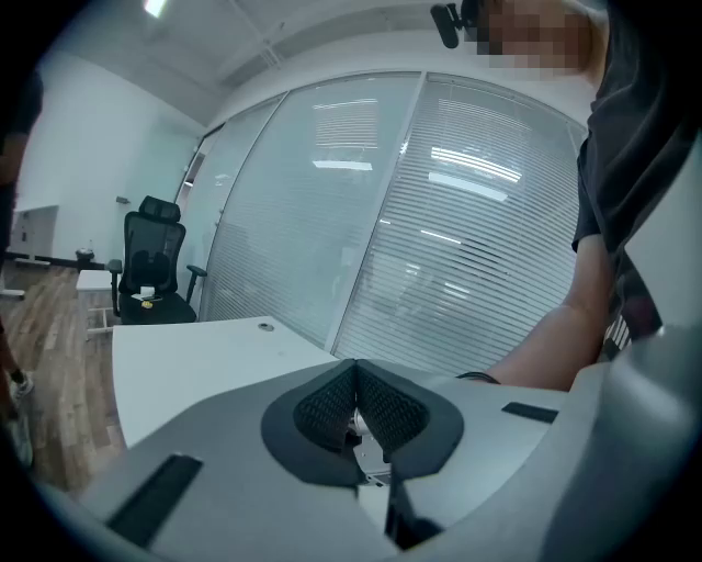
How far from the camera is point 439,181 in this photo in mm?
520

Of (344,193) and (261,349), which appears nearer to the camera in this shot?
(261,349)

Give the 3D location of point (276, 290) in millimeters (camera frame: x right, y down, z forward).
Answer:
(-347, 44, 719)

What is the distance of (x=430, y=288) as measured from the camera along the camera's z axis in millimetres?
517

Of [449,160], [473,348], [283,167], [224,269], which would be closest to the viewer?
[473,348]

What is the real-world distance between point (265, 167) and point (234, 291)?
762mm

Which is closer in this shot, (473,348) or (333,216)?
(473,348)

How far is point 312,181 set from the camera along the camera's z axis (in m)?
0.69

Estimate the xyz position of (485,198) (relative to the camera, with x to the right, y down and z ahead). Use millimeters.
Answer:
(474, -296, 463)

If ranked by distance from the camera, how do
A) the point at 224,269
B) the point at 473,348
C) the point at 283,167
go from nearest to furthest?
1. the point at 473,348
2. the point at 283,167
3. the point at 224,269

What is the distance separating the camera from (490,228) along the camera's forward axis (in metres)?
0.46

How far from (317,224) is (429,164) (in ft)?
1.68

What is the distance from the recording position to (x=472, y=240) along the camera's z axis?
478 millimetres

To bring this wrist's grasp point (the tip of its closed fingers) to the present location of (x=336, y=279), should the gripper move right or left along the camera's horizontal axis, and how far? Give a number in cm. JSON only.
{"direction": "left", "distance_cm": 7.1}

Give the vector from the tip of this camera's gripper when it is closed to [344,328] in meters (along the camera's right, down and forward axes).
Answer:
(-0.037, 0.126, 0.494)

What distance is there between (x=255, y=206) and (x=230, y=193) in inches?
14.54

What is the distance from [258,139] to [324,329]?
1.37 metres

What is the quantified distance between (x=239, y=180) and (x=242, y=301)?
2.702ft

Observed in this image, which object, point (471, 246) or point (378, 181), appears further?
point (378, 181)

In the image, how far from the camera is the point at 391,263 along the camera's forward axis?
22.20 inches

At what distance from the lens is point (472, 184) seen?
0.48m

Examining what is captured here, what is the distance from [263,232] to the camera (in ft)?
2.53

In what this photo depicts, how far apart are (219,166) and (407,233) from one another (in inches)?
65.40

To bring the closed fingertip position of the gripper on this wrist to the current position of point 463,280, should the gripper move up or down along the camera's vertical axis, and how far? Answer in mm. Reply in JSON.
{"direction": "up", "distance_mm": 54}

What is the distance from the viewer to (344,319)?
60.3 cm

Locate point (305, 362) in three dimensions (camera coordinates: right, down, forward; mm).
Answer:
(-150, 261, 484)

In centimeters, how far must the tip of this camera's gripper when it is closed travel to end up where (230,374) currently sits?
39.1
